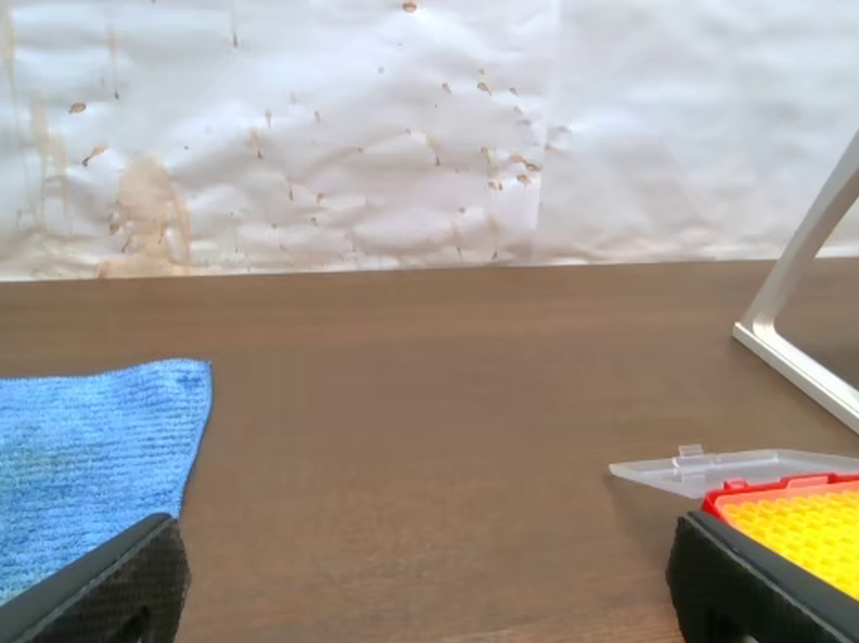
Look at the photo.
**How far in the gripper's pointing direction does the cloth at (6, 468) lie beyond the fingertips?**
184 mm.

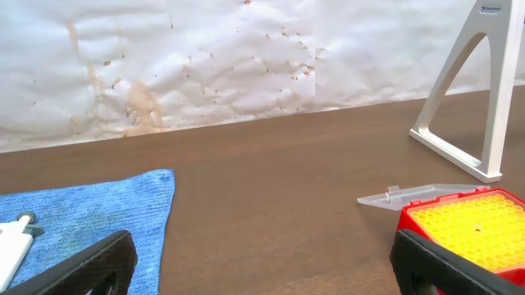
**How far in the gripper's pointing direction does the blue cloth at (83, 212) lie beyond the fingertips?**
204 mm.

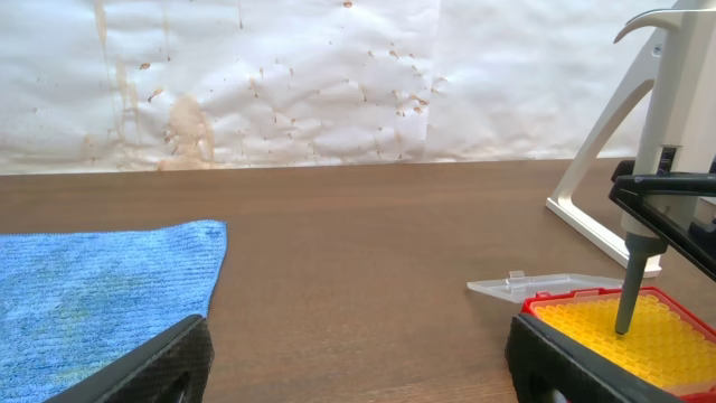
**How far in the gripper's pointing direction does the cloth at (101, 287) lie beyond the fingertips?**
184 mm.

